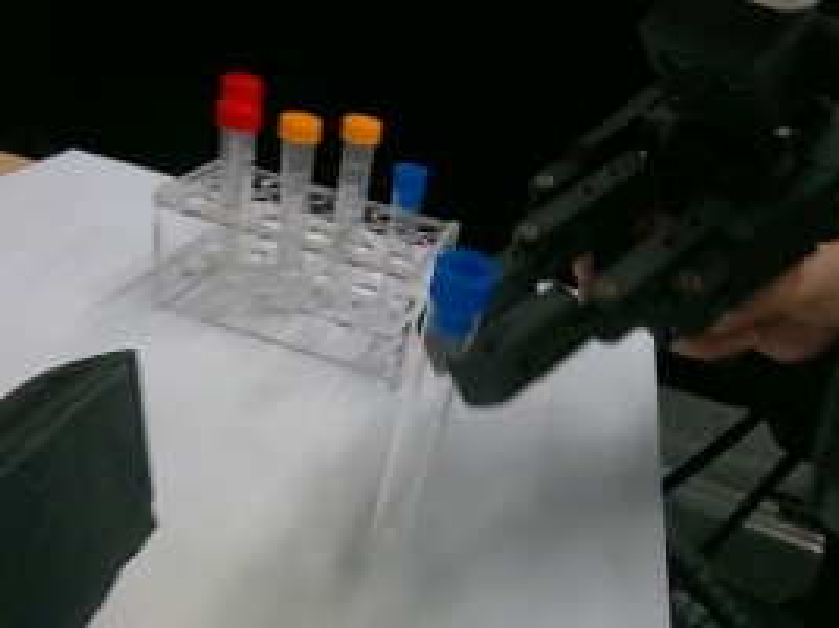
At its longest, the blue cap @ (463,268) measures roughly 2.5 centimetres.
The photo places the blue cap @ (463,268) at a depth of 19.5 centimetres.
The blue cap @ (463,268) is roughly 1.5 centimetres across.
